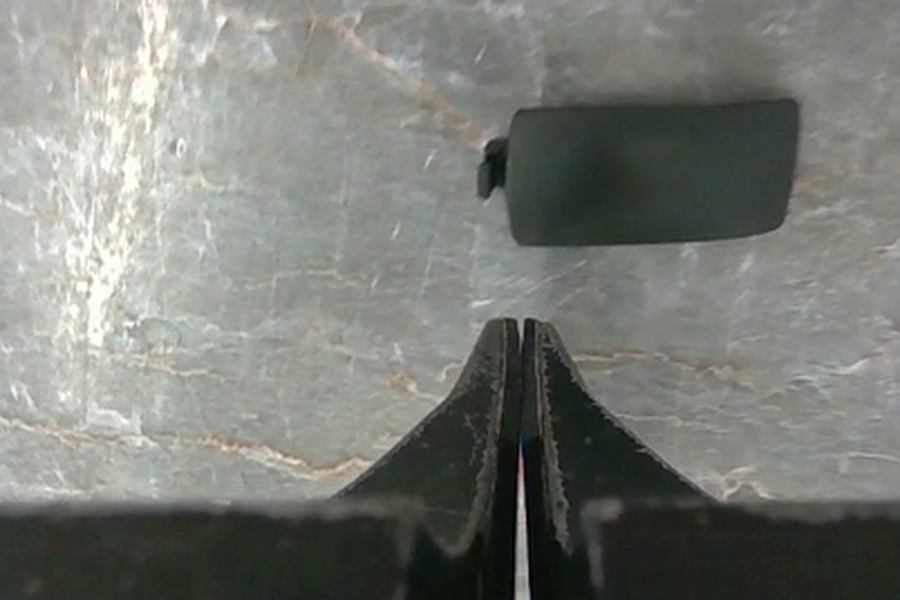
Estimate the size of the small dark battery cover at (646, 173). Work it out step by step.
True size ≈ 5.7 cm
Edges: (504, 179), (793, 168)
Size in pixels = √((793 − 504)² + (179 − 168)²) = 289 px
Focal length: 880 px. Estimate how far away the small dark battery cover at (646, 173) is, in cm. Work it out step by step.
Depth = focal length × true size ÷ size in pixels = 880 × 5.7 ÷ 289 = 17.4 cm
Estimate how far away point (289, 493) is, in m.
0.18
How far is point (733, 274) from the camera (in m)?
0.18
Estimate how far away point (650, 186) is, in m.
0.17
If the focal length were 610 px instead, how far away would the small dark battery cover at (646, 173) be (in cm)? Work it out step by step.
Depth = focal length × true size ÷ size in pixels = 610 × 5.7 ÷ 289 = 12.0 cm
